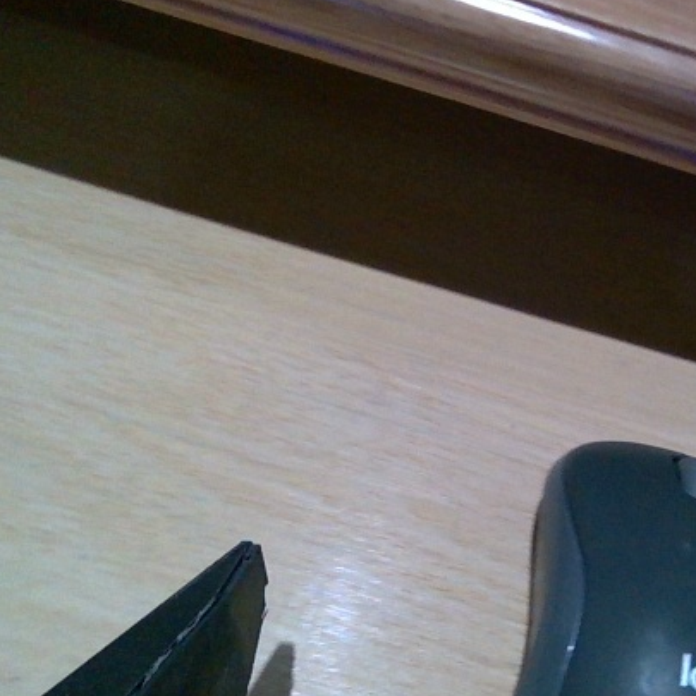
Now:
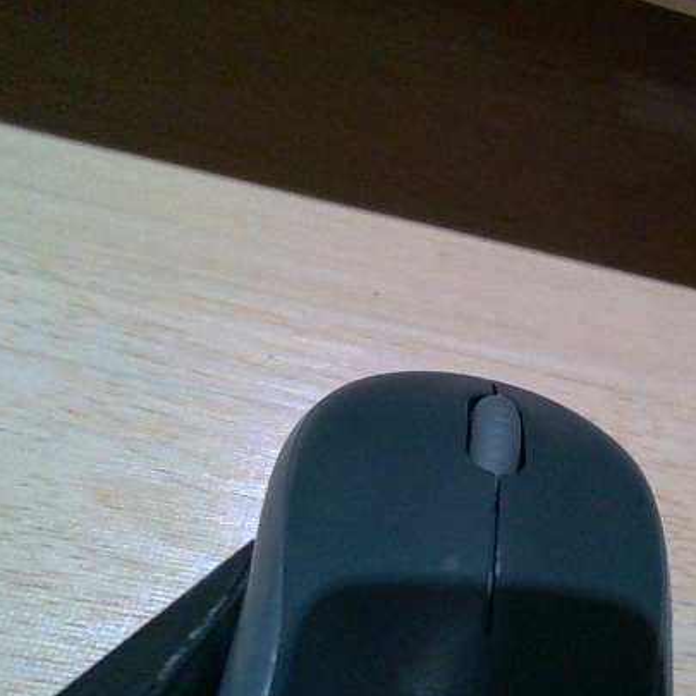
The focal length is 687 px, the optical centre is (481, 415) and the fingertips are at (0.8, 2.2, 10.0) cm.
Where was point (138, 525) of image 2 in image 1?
[438, 530]
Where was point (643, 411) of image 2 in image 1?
out of view
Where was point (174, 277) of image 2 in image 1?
[443, 368]
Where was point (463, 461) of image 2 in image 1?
[681, 492]
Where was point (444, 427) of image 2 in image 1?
[663, 472]
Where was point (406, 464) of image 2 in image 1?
[641, 489]
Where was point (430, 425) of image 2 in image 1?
[651, 468]
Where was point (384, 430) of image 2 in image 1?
[621, 469]
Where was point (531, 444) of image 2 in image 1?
out of view
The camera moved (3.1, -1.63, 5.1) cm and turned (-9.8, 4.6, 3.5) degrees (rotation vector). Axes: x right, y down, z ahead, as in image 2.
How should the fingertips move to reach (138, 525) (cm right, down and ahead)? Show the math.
Match in image 1: (438, 530)
Lens distortion: small
Without the rotation = (438, 530) rotated by (9.8, -4.6, -3.5) degrees = (387, 416)
Disparity in x = 387 - 138 = 249 px
Pixels from centre = 387 - 481 = -94 px
Depth = (focal length * move right - pixels from centre * move ahead) / disparity = (687 * 3.1 - (-94) * 5.1) / 249 = (2129.7 - (-479.4)) / 249 = 2609.1 / 249 = 10.5 cm
Right of the camera = (x - centre x) * depth / focal length = (138 - 481) * 10.5 / 687 = -5.2 cm
Down from the camera = (y - centre y) * depth / focal length = (525 - 415) * 10.5 / 687 = 1.7 cm
Offset = (right, down, depth) - fingertips = (-5.2, 1.7, 10.5) - (0.8, 2.2, 10.0) = (-6.0, -0.5, 0.5) cm
Between the fingers? no
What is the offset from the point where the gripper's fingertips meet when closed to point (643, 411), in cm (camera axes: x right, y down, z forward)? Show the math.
Match in image 1: out of view, so can't triangulate
Depth by eye: about 13.4 cm
Right of the camera = (x - centre x) * depth / focal length = (643 - 481) * 13.4 / 687 = 3.2 cm
Down from the camera = (y - centre y) * depth / focal length = (411 - 415) * 13.4 / 687 = -0.1 cm
Offset = (right, down, depth) - fingertips = (3.2, -0.1, 13.4) - (0.8, 2.2, 10.0) = (2.4, -2.3, 3.4) cm
Between the fingers? no
